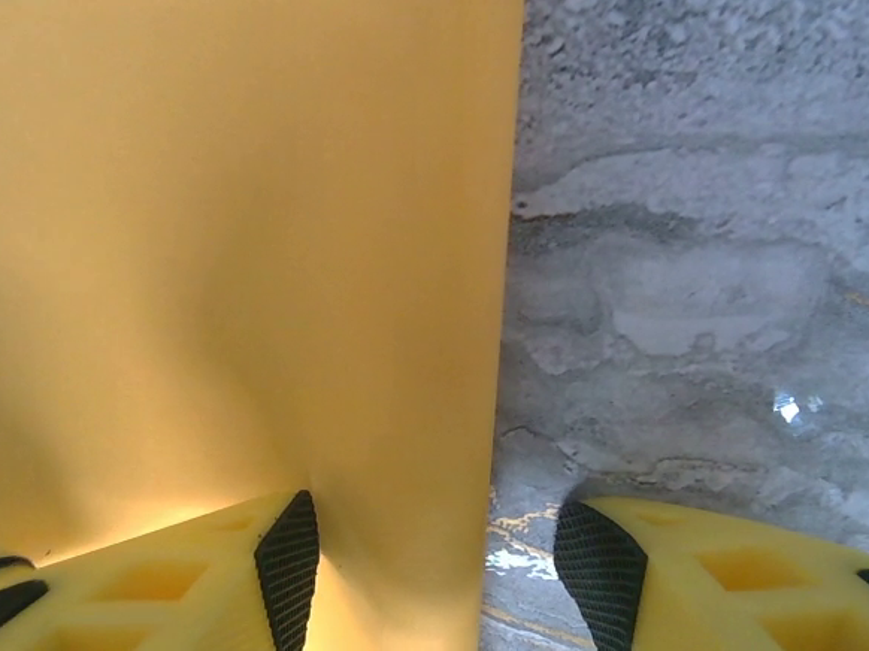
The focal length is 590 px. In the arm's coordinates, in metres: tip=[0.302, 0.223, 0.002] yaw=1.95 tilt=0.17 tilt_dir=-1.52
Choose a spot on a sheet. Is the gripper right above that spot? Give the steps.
Sheet: at (247, 233)
Going straight down, the gripper lands at: (449, 514)
Error right in the image: about -0.024 m
Error up in the image: about 0.047 m
Image right, in the arm's axes = (cos(yaw), sin(yaw)) = (cos(1.95), sin(1.95)) = (-0.370, 0.929)
Image up, in the arm's axes = (-sin(yaw), cos(yaw)) = (-0.929, -0.370)
Move = error right * image right + error up * image up = -0.024 * (-0.370, 0.929) + 0.047 * (-0.929, -0.370) = (-0.035, -0.040) m
Goal = tip + move = (0.302, 0.223) + (-0.035, -0.040) = (0.267, 0.183) m
Distance to move = sqrt((-0.035)^2 + (-0.040)^2) = 0.053 m
Lined up (within 0.02 m)? 0.053 >= 0.02, so no
